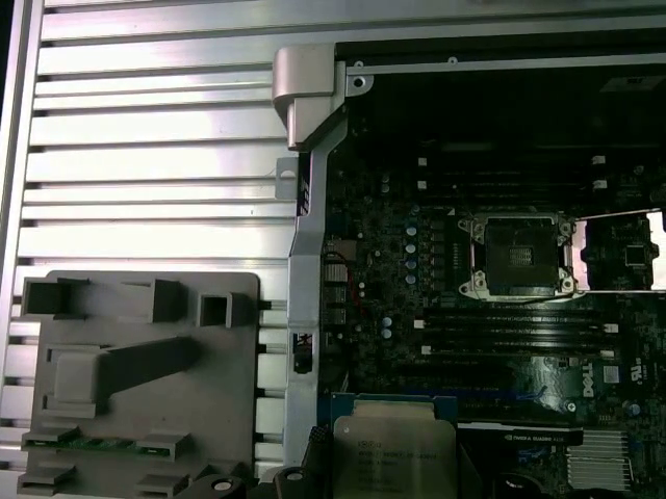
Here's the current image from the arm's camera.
[INFO] the cpu at (393,457) to the spot at (355,140) dist: 22.6 centimeters
[INFO] sensor-to-spot at (387,256) distance: 35.4 centimeters
[INFO] the cpu at (393,457) z-depth: 13.8 centimeters
